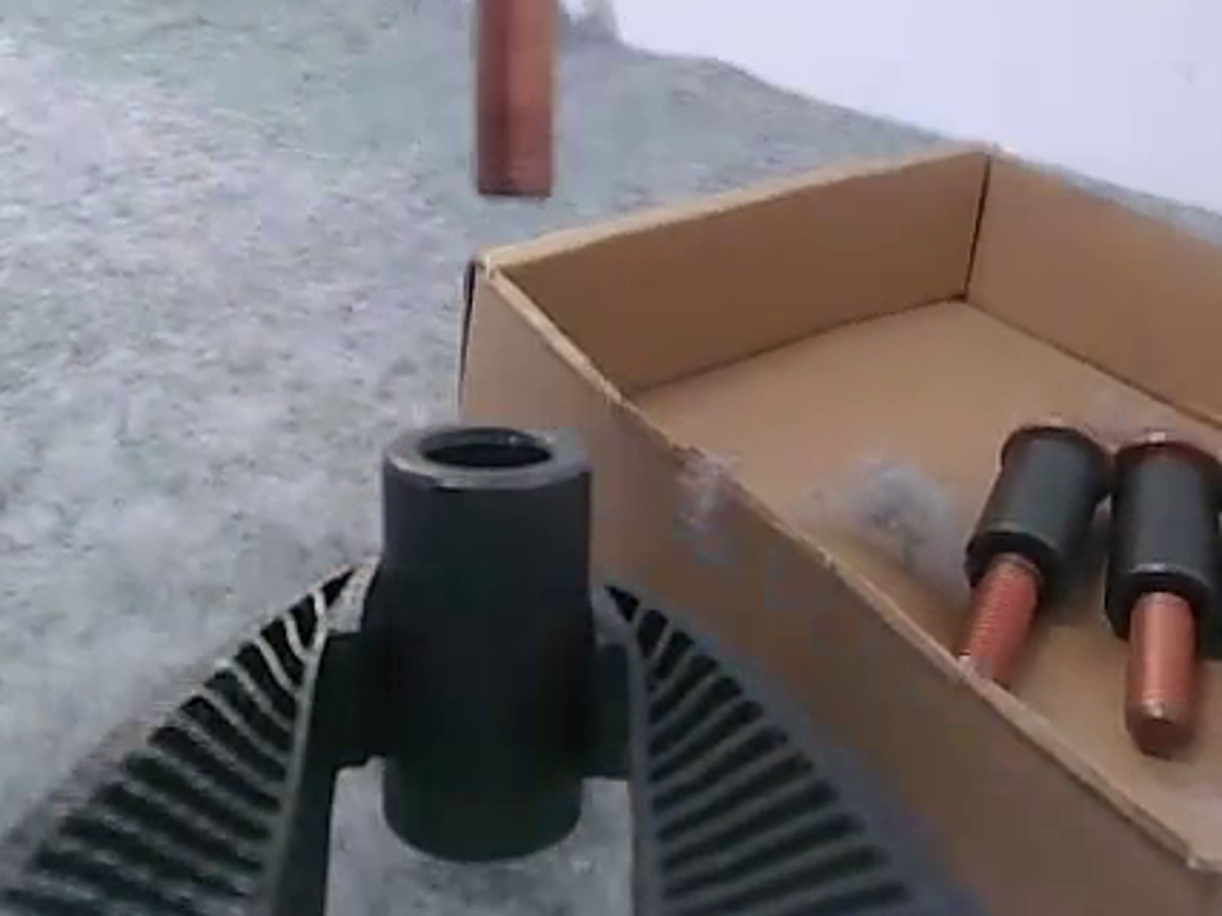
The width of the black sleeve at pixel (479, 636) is 1.9 cm.
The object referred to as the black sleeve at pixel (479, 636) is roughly 3.8 cm long.
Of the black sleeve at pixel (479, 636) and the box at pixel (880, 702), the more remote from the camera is the box.
